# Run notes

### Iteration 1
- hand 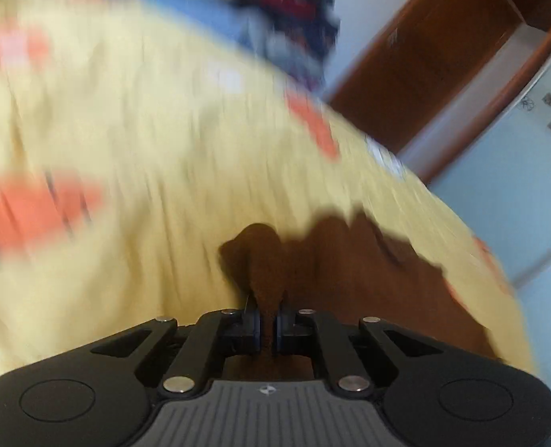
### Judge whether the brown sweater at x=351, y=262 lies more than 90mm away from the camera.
Yep

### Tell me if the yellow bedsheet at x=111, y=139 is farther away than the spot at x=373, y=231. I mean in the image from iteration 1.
Nope


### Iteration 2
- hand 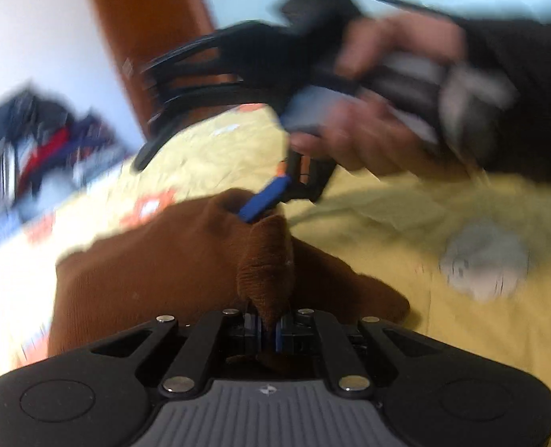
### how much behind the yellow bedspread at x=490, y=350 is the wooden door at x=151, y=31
1782mm

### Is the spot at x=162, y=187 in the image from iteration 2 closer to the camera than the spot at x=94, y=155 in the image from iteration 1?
Nope

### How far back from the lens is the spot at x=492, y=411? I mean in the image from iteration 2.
41mm

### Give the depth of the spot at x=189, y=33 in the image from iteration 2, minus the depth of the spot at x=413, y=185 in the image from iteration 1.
1581mm

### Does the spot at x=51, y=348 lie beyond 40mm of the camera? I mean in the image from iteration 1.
Yep

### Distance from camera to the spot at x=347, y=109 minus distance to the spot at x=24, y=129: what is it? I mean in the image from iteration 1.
2038mm

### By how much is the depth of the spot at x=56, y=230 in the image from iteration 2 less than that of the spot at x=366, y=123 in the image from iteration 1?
1828mm

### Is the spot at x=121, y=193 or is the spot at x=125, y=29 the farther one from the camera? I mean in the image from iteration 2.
The spot at x=125, y=29

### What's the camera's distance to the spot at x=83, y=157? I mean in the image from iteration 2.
1602mm

